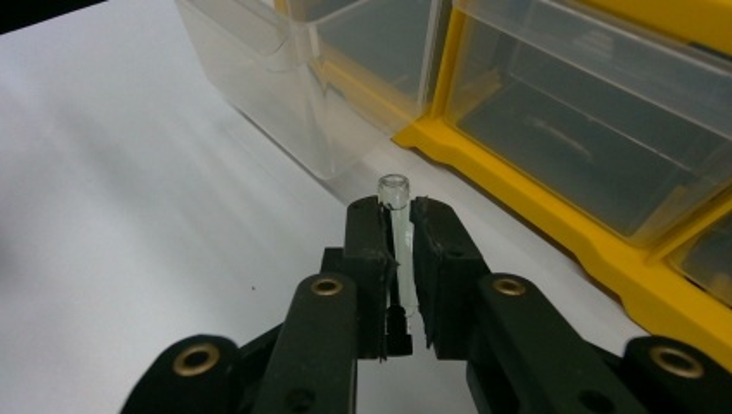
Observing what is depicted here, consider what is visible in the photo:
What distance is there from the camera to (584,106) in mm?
144

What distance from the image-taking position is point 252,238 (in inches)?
7.55

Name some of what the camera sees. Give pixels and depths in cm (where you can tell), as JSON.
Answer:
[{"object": "clear drawer", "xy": [285, 78]}, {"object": "yellow organizer", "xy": [525, 183], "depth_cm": 18.2}, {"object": "white table", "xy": [130, 214], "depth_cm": 19.9}, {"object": "small clear vial", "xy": [397, 226]}]

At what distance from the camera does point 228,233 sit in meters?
0.193

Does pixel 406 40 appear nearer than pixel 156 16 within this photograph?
Yes

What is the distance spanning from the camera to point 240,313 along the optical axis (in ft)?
0.554

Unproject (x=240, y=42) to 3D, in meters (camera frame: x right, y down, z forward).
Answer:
(-0.042, -0.056, 0.126)

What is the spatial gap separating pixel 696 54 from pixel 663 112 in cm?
2.3

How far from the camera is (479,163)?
0.192 metres

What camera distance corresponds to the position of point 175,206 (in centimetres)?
20.3

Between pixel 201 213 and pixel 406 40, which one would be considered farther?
pixel 201 213

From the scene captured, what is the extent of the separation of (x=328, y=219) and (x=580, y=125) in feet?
0.404

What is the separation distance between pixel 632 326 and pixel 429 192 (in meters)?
0.113

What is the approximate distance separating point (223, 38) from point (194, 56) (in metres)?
0.143

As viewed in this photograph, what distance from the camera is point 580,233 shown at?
0.166 m

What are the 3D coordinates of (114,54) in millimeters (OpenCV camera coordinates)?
(-191, -118, 284)

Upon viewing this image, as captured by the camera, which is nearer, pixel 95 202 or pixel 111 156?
pixel 95 202

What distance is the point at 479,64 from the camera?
169 millimetres
